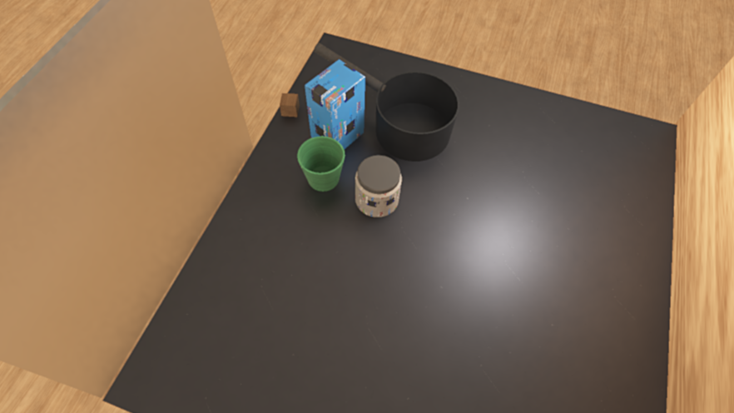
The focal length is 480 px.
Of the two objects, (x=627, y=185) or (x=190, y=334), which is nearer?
(x=190, y=334)

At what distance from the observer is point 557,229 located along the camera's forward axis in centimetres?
95.1

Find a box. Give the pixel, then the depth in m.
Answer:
[336, 103], 0.900 m

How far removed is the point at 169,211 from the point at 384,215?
0.773m

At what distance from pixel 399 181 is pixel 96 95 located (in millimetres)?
665

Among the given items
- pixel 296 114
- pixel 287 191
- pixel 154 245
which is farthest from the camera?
pixel 154 245

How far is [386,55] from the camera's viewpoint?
3.904 feet

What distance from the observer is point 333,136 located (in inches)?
38.03

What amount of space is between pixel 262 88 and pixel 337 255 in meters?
1.280

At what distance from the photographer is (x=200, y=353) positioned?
2.676 ft

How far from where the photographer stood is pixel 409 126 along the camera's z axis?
3.516 feet

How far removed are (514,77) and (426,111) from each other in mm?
1131

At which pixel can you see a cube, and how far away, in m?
(289, 105), 1.054 m

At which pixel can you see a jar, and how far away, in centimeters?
(378, 186), 87.8 centimeters

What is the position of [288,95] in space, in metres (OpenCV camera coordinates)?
(-0.174, -0.246, 1.069)

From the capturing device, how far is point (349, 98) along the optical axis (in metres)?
0.927

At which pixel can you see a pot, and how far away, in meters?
(409, 111), 1.094 meters

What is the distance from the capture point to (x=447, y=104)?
1049 millimetres

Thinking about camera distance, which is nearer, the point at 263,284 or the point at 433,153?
the point at 263,284

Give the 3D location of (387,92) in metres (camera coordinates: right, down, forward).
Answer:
(0.044, -0.247, 1.042)

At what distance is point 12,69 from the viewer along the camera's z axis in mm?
2019
